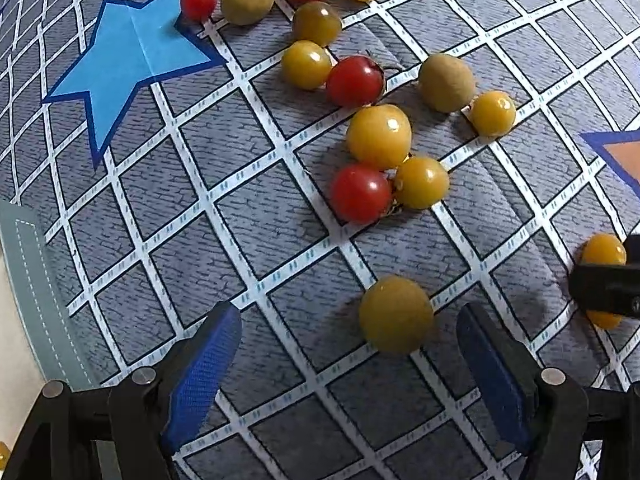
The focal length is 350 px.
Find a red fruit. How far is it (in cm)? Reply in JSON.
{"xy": [361, 192], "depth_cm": 11.9}
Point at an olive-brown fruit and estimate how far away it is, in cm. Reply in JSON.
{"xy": [445, 78], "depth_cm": 12.4}
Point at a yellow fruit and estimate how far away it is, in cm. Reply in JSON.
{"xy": [395, 307], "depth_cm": 10.9}
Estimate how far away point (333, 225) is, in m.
0.134
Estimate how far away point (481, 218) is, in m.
0.133
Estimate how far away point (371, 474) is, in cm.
11.4
